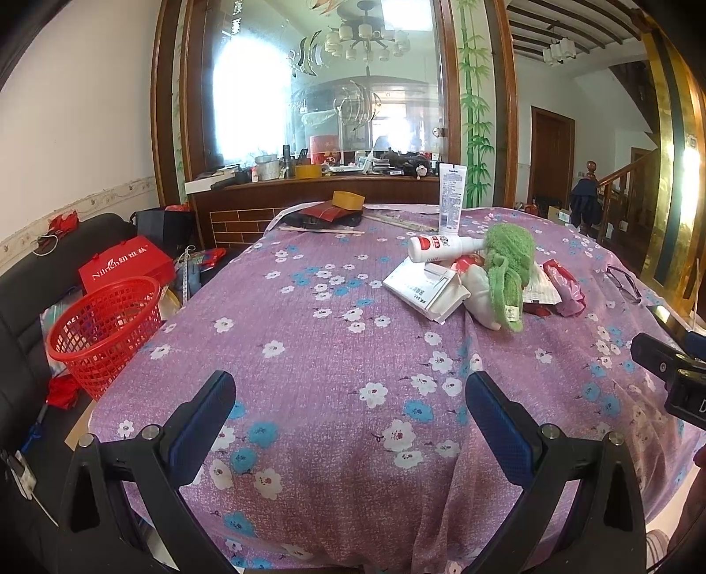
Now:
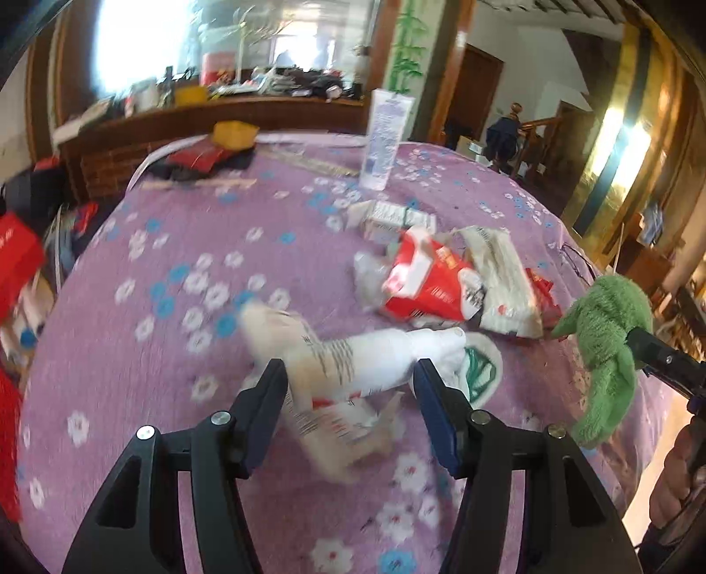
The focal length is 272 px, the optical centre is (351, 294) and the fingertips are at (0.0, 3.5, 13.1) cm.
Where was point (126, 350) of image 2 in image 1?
[272, 296]
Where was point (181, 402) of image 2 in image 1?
[306, 317]
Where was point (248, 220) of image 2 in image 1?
[359, 250]
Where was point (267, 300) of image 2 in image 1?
[368, 283]
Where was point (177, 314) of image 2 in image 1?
[310, 285]
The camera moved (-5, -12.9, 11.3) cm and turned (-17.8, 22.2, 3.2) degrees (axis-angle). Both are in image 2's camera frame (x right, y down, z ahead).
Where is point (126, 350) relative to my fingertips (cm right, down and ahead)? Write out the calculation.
Match in image 1: (272, 296)
Lens distortion: too large to triangulate
Depth by eye ≈ 15.6 cm
Right of the camera ≈ -17.7 cm
Down from the camera ≈ 4.4 cm
Offset = (right, down, depth) - fingertips = (-17.7, 4.4, 15.6) - (0.0, 3.5, 13.1) = (-17.7, 0.9, 2.5) cm
If I closed now, would that point be between the fingertips? no
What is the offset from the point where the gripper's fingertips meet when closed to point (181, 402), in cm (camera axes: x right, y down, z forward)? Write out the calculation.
Match in image 1: (306, 317)
Lens distortion: too large to triangulate
Depth by eye ≈ 14.4 cm
Right of the camera ≈ -11.2 cm
Down from the camera ≈ 7.1 cm
Offset = (right, down, depth) - fingertips = (-11.2, 7.1, 14.4) - (0.0, 3.5, 13.1) = (-11.2, 3.6, 1.3) cm
If I closed now, would that point be between the fingertips? no
